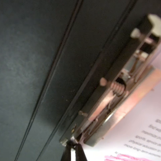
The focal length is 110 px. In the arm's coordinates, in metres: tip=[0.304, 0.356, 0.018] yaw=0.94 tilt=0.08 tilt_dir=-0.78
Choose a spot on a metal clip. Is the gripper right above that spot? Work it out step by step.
Metal clip: at (122, 97)
Spot straight below the gripper: (71, 144)
Error right in the picture: about 0.030 m
Error up in the picture: about 0.052 m
Picture right, in the arm's axes = (cos(yaw), sin(yaw)) = (cos(0.94), sin(0.94)) = (0.590, 0.808)
Picture up, in the arm's axes = (-sin(yaw), cos(yaw)) = (-0.808, 0.590)
Move = error right * picture right + error up * picture up = 0.030 * (0.590, 0.808) + 0.052 * (-0.808, 0.590) = (-0.024, 0.055) m
New position = tip + move = (0.304, 0.356) + (-0.024, 0.055) = (0.280, 0.411) m
Length of the move = sqrt((-0.024)^2 + 0.055^2) = 0.060 m
Lined up (within 0.02 m)? 0.060 >= 0.02, so no
